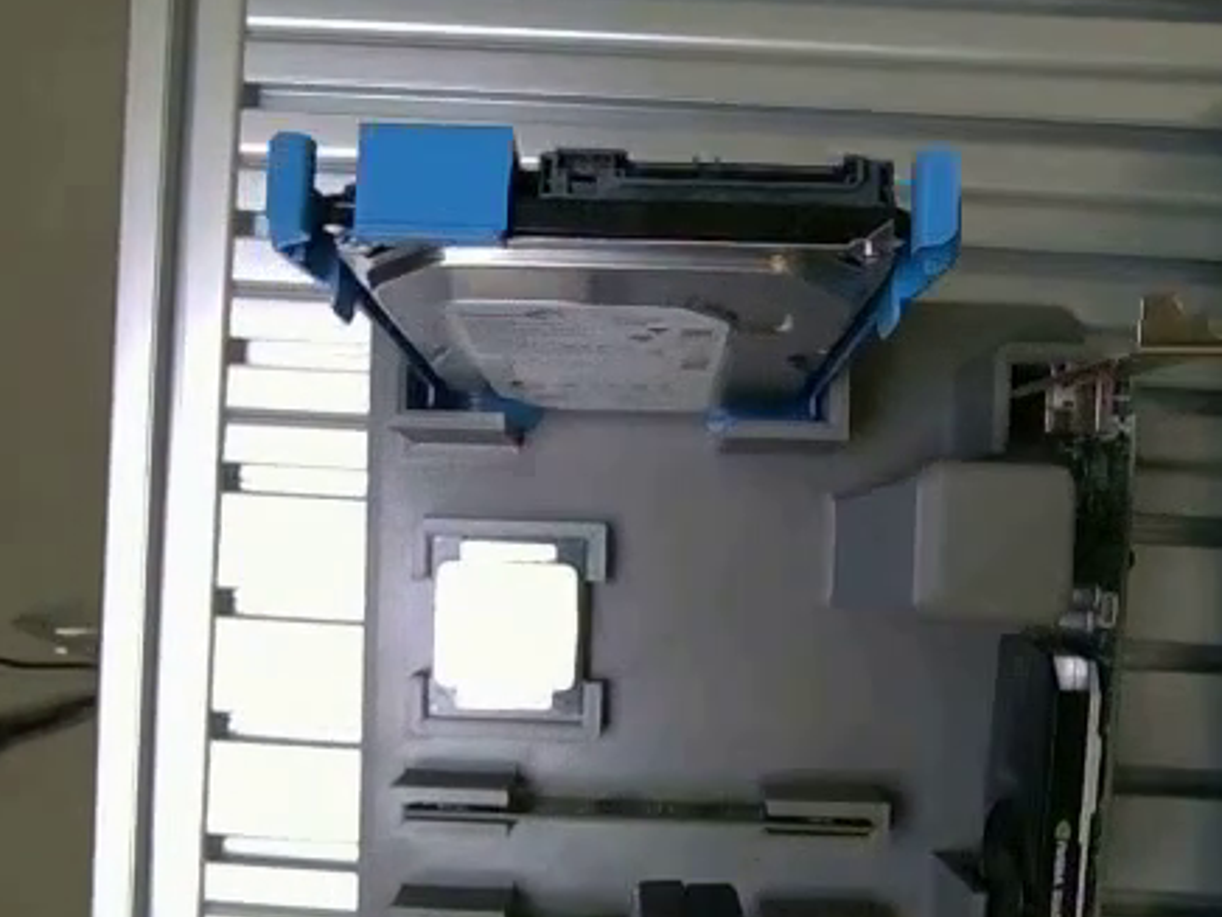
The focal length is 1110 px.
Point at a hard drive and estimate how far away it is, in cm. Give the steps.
Position in the image: (581, 279)
Edges: (299, 264), (906, 302)
Span in the image = √((906 − 299)² + (302 − 264)²) = 608 px
Actual span ≈ 11.3 cm
Distance from the camera = focal length × actual span / span in the image = 1110 × 11.3 / 608 = 20.6 cm
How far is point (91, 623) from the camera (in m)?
1.184
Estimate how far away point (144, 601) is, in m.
0.352
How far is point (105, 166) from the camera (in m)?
1.168
